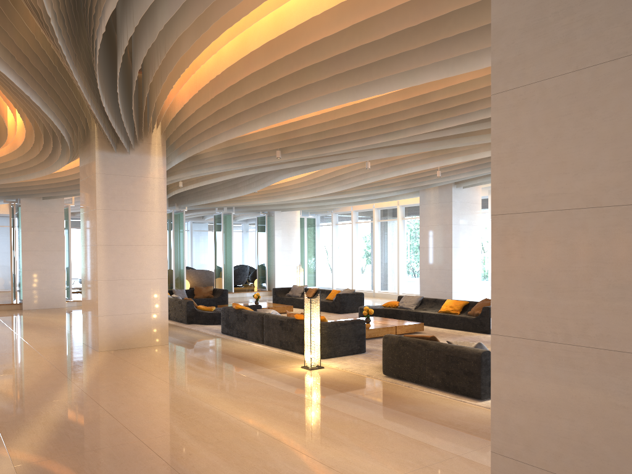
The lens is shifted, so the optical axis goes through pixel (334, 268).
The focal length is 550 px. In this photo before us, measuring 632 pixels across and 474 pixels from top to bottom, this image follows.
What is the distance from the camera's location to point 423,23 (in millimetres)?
5215

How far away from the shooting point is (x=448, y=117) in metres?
7.66

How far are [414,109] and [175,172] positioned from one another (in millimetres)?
6983

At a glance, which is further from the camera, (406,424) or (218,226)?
(218,226)

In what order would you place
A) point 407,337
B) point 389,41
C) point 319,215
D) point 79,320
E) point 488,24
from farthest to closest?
point 319,215 > point 79,320 > point 407,337 > point 389,41 > point 488,24

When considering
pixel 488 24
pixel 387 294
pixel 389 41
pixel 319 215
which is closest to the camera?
pixel 488 24

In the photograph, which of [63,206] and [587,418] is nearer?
[587,418]

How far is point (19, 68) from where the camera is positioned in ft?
18.9

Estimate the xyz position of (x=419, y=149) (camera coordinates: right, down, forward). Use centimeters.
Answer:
(152, -214, 979)

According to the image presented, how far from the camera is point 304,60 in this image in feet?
19.8

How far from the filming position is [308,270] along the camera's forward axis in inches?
959

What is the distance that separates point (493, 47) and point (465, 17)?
2.36 meters

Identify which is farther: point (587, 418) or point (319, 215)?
point (319, 215)

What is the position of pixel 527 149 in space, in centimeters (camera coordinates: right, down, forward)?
(95, -59, 269)

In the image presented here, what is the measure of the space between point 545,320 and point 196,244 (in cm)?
2745

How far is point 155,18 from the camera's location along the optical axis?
16.4ft

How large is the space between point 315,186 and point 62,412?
445 inches

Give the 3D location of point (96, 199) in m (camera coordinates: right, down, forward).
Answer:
(-4.16, -1.20, 9.55)

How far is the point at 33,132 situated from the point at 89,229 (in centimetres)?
217

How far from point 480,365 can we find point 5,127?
32.8ft

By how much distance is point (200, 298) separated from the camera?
57.7ft

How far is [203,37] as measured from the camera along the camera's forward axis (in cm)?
598

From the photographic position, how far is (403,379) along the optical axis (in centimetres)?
717
